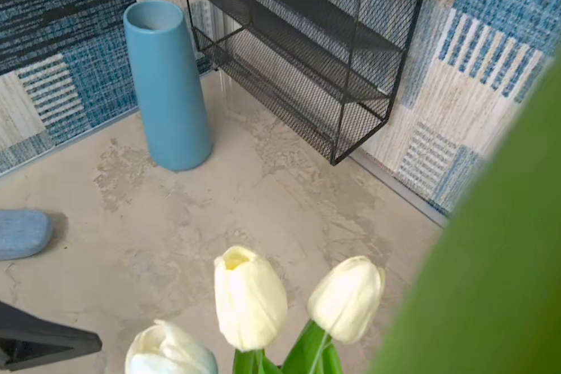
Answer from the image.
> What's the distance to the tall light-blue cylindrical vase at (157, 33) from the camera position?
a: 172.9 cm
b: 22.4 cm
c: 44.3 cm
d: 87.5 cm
c
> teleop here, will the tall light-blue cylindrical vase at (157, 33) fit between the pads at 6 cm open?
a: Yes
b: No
b
